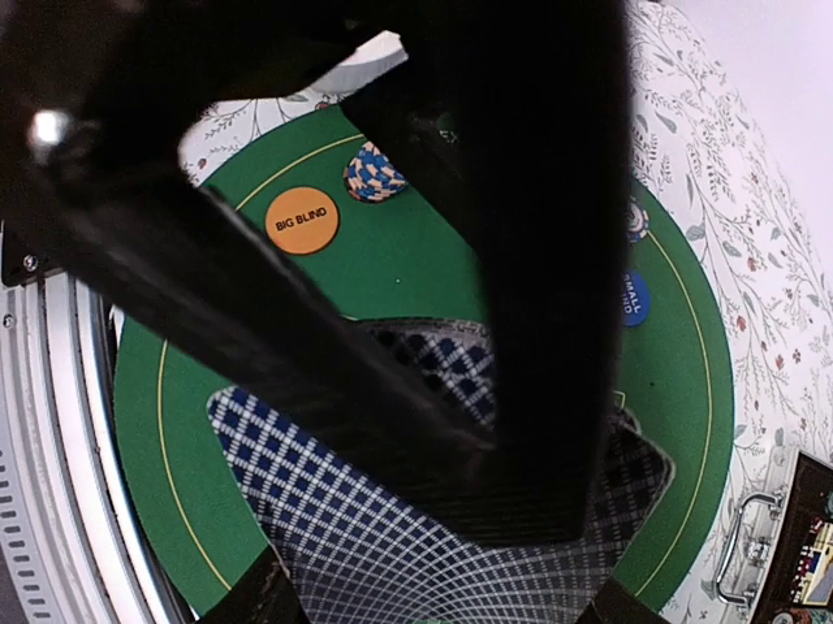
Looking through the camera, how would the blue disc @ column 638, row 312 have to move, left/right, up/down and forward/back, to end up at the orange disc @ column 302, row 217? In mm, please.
left by 249, up by 64 and back by 34
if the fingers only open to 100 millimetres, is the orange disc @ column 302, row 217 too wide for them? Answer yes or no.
No.
